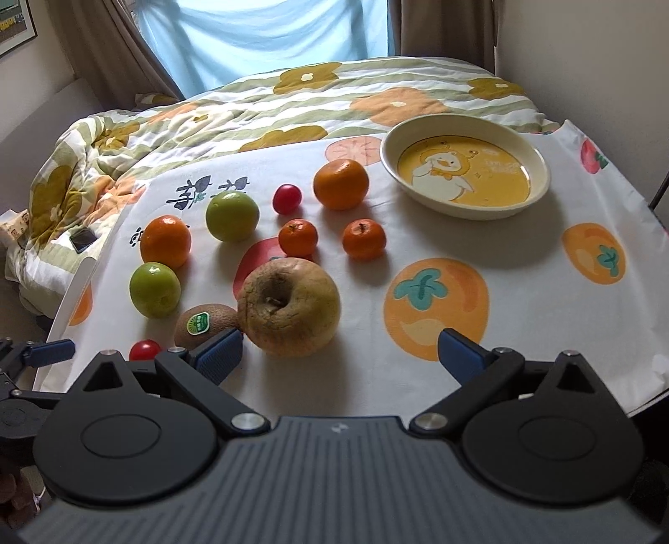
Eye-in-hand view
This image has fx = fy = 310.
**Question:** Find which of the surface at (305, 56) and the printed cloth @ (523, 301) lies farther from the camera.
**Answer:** the surface at (305, 56)

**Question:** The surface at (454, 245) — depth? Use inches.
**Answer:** about 11.0 inches

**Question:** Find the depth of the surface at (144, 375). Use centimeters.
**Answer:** about 7.6 centimeters

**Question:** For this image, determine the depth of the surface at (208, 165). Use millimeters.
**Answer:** about 438 millimeters

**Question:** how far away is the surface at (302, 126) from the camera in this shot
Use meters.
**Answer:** about 0.834 meters

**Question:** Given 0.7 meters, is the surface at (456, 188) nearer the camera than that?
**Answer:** yes

